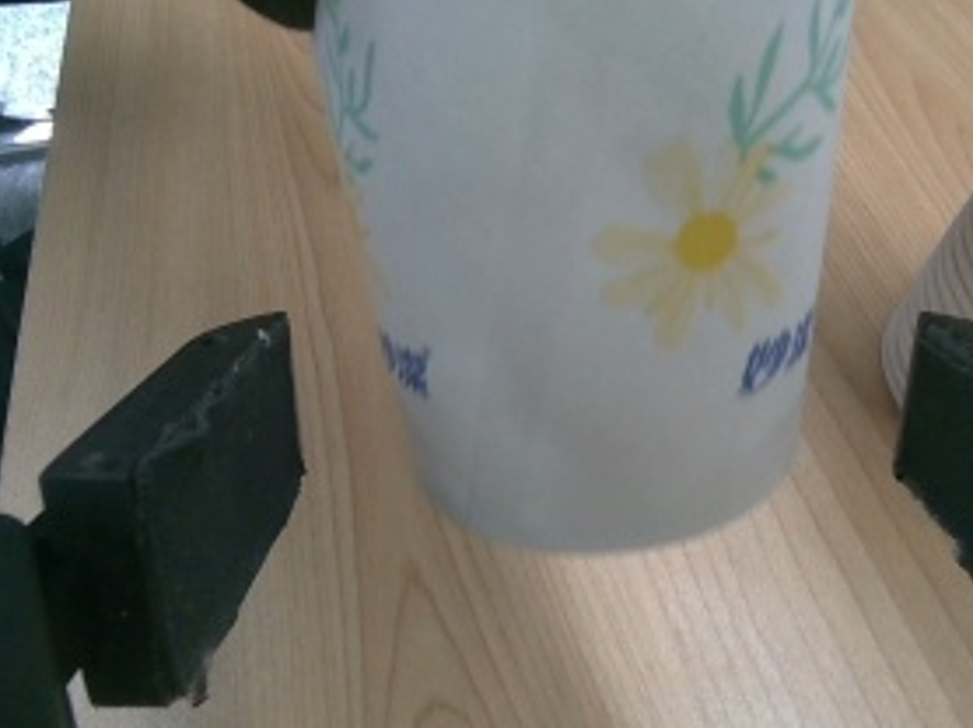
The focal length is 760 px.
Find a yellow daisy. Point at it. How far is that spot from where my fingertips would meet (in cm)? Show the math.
Where the fingertips would meet: at (590, 351), depth ~ 11.2 cm
Yellow daisy: at (694, 264), depth ~ 7.4 cm
Forward = object depth - fingertip depth = 7.4 - 11.2 = -3.8 cm
Right of the fingertips ~ 0.7 cm
Down from the fingertips ~ -1.1 cm
Distance = sqrt(forward**2 + right**2 + down**2) = sqrt((-3.8)**2 + 0.7**2 + (-1.1)**2) = 4.0 cm
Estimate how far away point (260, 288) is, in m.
0.24
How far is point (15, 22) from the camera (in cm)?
136.5
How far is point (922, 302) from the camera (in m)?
0.20
